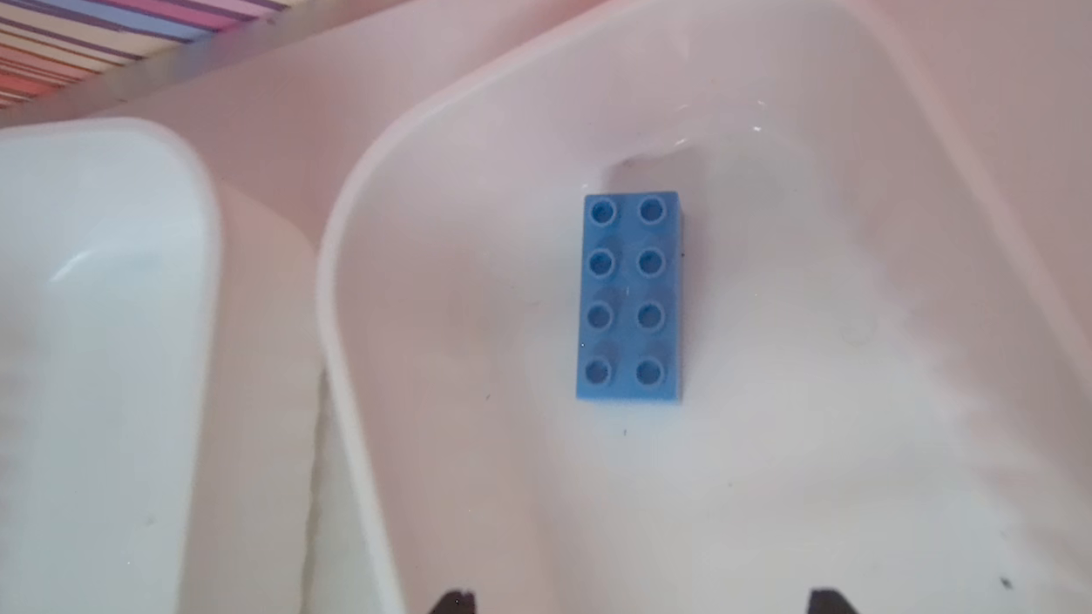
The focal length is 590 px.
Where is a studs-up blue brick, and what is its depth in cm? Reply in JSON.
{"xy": [632, 225], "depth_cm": 18.9}
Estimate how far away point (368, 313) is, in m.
0.163
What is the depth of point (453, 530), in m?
0.162
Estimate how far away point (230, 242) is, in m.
0.171
